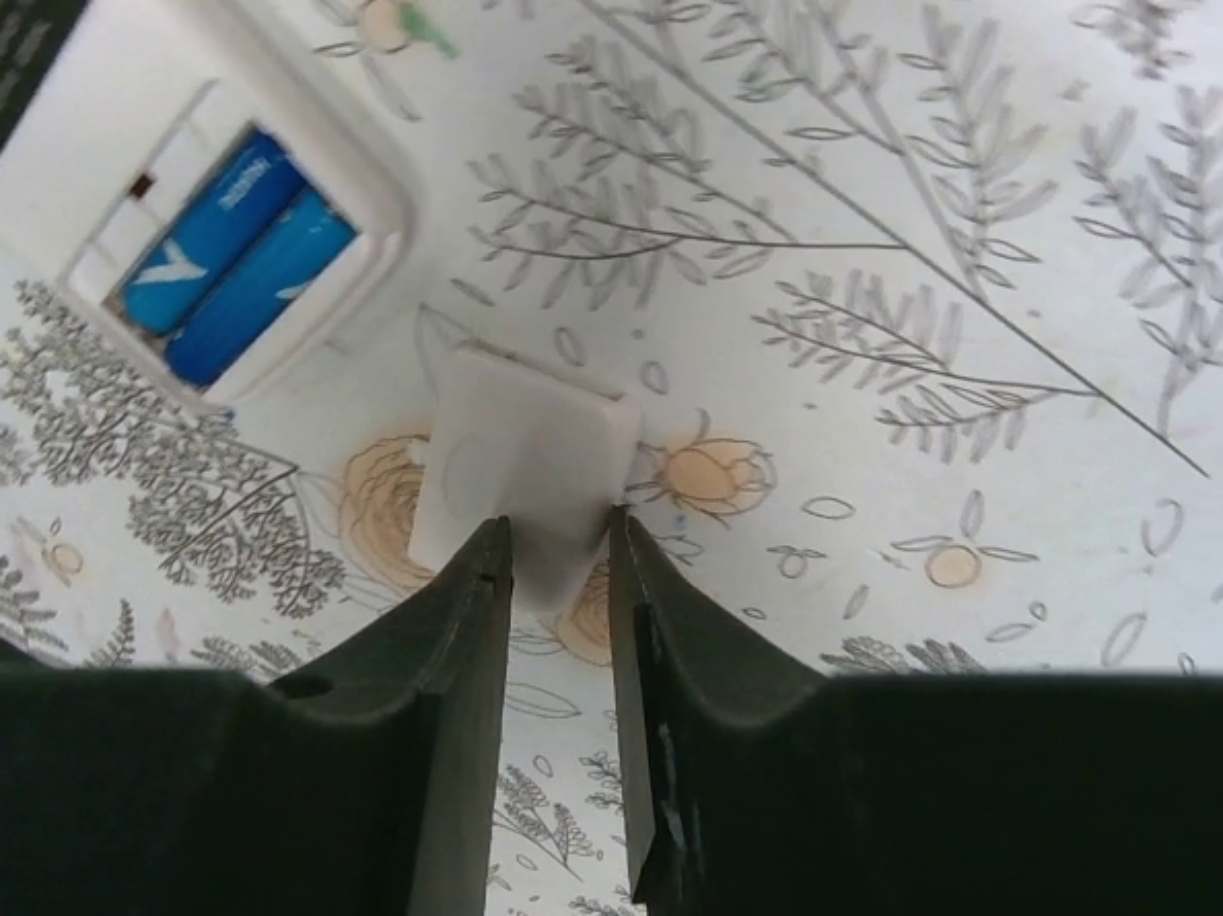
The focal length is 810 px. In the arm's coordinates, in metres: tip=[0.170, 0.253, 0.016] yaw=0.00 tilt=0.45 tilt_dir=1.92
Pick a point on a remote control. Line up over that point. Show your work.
Remote control: at (114, 114)
Going straight down, the gripper lands at: (565, 521)
Offset right in the picture ≈ -0.062 m
Offset up in the picture ≈ 0.073 m
Picture right, in the arm's axes = (cos(yaw), sin(yaw)) = (cos(0.00), sin(0.00)) = (1.000, 0.000)
Picture up, in the arm's axes = (-sin(yaw), cos(yaw)) = (0.000, 1.000)
Move = offset right * picture right + offset up * picture up = -0.062 * (1.000, 0.000) + 0.073 * (0.000, 1.000) = (-0.062, 0.073) m
New position = tip + move = (0.170, 0.253) + (-0.062, 0.073) = (0.108, 0.326) m
Length of the move = sqrt((-0.062)^2 + 0.073^2) = 0.096 m
Lined up to begin with (within 0.02 m)? 0.096 >= 0.02, so no
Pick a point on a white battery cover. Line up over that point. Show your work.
White battery cover: at (528, 443)
Going straight down, the gripper lands at: (565, 521)
Offset right in the picture ≈ -0.007 m
Offset up in the picture ≈ 0.016 m
Picture right, in the arm's axes = (cos(yaw), sin(yaw)) = (cos(0.00), sin(0.00)) = (1.000, 0.000)
Picture up, in the arm's axes = (-sin(yaw), cos(yaw)) = (0.000, 1.000)
Move = offset right * picture right + offset up * picture up = -0.007 * (1.000, 0.000) + 0.016 * (0.000, 1.000) = (-0.007, 0.016) m
New position = tip + move = (0.170, 0.253) + (-0.007, 0.016) = (0.163, 0.269) m
Length of the move = sqrt((-0.007)^2 + 0.016^2) = 0.017 m
Lined up to begin with (within 0.02 m)? 0.017 < 0.02, so yes
